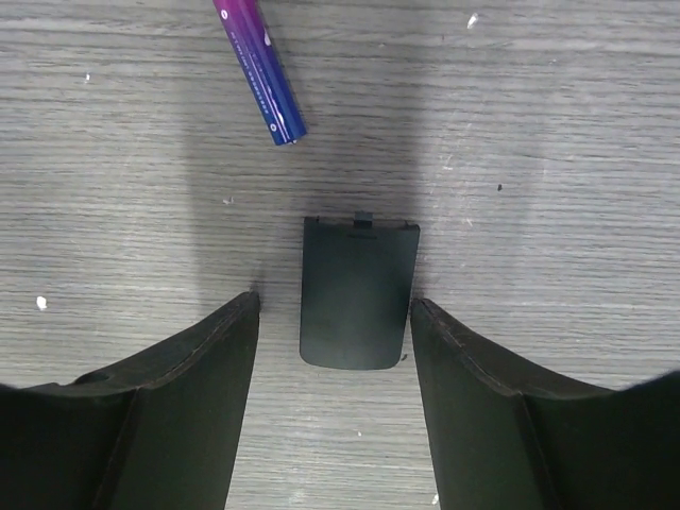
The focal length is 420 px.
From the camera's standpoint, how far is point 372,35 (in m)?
0.12

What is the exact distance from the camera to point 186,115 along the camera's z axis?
0.13 m

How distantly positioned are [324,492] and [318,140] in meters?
0.16

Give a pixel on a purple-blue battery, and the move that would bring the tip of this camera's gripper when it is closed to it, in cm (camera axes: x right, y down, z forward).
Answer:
(260, 74), offset (-1.9, -6.7, -3.6)

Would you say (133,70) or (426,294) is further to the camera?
(426,294)

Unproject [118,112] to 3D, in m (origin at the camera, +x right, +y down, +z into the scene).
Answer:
(-0.068, -0.043, 0.126)

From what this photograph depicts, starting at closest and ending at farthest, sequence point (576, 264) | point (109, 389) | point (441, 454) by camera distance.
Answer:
point (109, 389) < point (441, 454) < point (576, 264)

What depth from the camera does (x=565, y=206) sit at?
137mm

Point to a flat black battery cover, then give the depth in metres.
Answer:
(356, 292), 0.144 metres

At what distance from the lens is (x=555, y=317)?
15.3 centimetres

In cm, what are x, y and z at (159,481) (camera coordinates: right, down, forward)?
(-3.2, 4.0, 7.2)

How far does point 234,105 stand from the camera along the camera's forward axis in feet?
0.41

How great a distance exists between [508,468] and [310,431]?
4.85 inches

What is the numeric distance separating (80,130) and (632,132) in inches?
6.74

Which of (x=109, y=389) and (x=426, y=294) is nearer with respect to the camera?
(x=109, y=389)

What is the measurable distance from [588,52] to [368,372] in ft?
0.42

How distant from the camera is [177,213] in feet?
0.45

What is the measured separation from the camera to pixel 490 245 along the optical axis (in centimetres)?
14.2

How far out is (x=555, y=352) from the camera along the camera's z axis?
159 millimetres
